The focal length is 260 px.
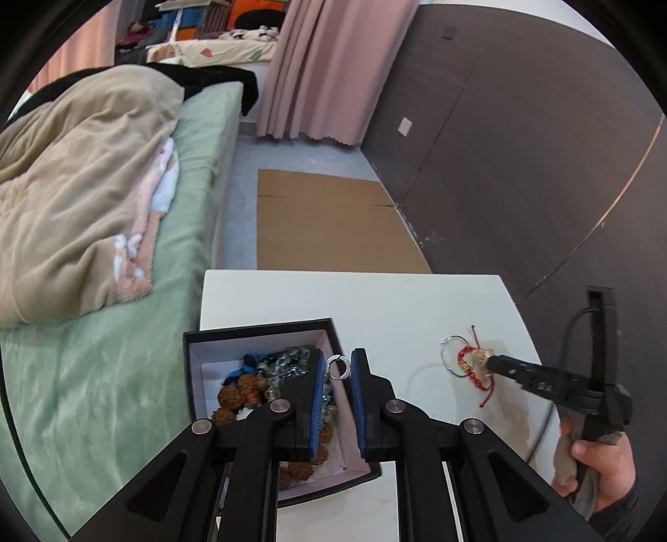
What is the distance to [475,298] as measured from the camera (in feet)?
1.088

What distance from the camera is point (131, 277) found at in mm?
190

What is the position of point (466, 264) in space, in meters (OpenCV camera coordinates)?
(0.480, -0.093, 0.854)

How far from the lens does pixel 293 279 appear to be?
0.266m

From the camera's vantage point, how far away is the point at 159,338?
0.192 m

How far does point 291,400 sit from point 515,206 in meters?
0.850

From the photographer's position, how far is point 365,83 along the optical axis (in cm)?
111.0

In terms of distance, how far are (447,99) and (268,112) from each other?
0.945 m

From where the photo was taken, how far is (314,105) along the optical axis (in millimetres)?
1218

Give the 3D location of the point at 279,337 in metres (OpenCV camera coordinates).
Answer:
(-0.040, 0.034, 0.178)

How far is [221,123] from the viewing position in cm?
48.8

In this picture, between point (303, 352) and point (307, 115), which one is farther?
point (307, 115)

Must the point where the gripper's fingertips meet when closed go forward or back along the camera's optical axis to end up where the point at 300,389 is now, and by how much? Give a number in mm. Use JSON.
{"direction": "back", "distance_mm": 40}

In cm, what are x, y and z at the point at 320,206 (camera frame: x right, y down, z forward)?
(-6.5, -36.9, 109.1)

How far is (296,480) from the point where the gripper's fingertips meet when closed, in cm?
10.9

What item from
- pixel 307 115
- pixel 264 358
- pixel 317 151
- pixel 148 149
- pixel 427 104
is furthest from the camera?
pixel 317 151

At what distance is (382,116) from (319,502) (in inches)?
67.02

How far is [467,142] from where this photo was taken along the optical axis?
0.765 meters

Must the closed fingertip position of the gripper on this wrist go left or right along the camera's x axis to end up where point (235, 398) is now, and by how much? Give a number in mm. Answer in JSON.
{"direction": "left", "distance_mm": 70}

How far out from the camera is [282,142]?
1384mm

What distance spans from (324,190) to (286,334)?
1.115m

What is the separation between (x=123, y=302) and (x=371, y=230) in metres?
1.000

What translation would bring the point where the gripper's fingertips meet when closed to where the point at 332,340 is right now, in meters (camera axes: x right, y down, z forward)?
(-0.002, 0.000, 0.047)

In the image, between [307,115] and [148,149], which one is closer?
[148,149]

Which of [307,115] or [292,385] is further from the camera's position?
[307,115]

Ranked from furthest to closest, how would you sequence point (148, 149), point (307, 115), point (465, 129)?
1. point (307, 115)
2. point (465, 129)
3. point (148, 149)

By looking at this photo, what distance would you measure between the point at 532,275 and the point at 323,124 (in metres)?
1.394
